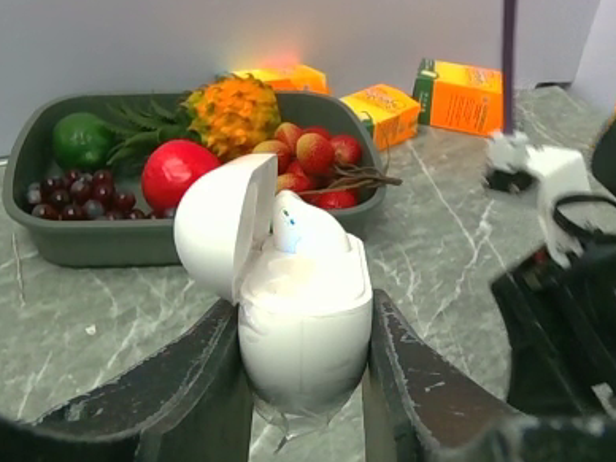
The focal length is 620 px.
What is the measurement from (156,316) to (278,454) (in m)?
0.167

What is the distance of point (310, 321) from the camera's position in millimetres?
103

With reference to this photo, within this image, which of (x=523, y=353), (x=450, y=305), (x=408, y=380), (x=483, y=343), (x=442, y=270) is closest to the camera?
(x=408, y=380)

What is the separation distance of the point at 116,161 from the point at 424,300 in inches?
13.46

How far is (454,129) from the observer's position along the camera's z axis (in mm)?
839

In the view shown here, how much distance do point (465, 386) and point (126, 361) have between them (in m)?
0.446

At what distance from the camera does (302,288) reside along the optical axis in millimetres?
111

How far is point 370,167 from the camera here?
62.5cm

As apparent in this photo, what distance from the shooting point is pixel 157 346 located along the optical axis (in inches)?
19.95

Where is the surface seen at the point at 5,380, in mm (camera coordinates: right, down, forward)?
(-224, 111, 472)

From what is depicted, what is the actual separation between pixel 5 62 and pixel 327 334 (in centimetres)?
69.3

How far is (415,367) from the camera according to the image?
0.305ft

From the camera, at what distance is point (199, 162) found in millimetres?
594

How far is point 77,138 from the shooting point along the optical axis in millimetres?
642

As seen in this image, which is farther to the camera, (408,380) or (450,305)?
(450,305)

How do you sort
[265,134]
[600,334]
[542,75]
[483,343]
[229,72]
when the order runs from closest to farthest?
[600,334]
[483,343]
[265,134]
[229,72]
[542,75]

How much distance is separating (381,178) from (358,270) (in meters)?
0.477

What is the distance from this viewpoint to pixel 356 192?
606 mm

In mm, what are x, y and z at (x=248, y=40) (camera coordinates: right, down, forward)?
(-73, -237, 775)

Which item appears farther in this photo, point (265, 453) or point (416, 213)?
point (416, 213)

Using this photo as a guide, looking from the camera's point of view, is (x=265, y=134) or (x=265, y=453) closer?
(x=265, y=453)

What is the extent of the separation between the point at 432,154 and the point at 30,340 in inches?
19.86

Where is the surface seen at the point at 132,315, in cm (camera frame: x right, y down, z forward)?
(-14.7, 7.1, 53.2)
